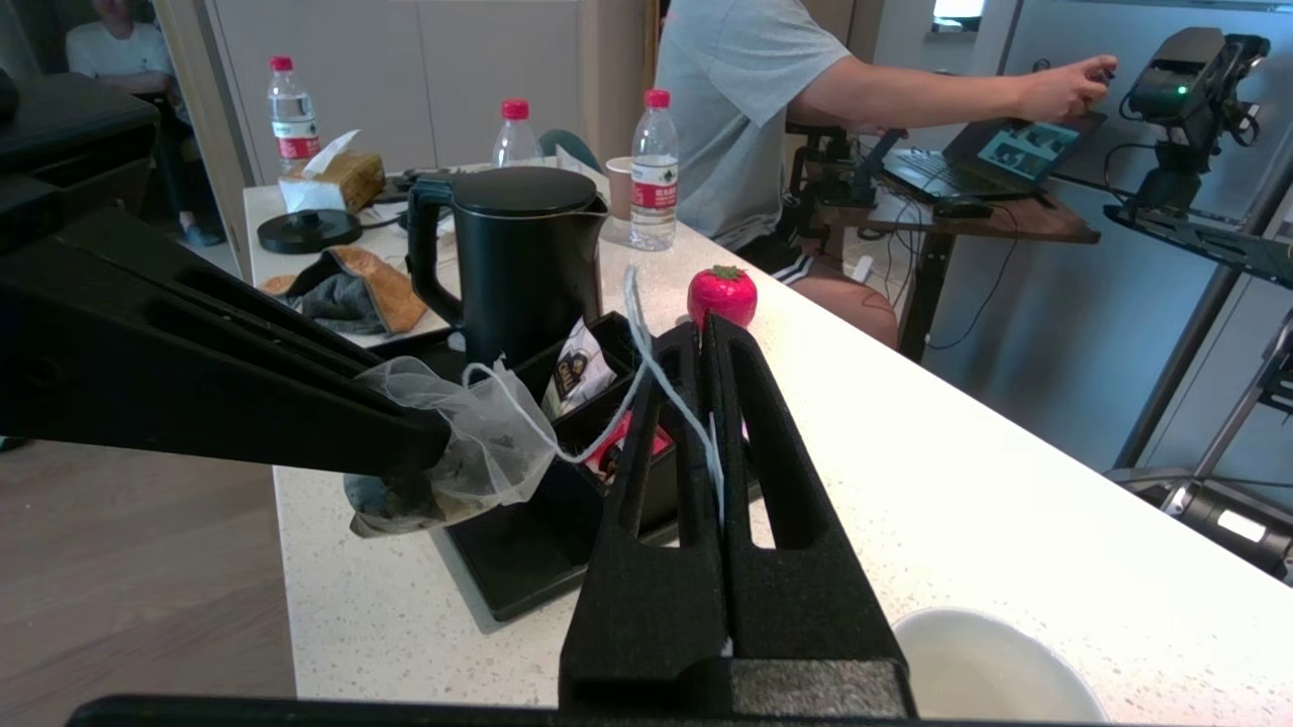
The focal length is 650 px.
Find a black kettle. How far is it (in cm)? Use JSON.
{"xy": [531, 210], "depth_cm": 50.2}
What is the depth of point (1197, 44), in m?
0.926
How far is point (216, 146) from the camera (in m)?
2.144
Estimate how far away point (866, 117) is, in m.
1.088
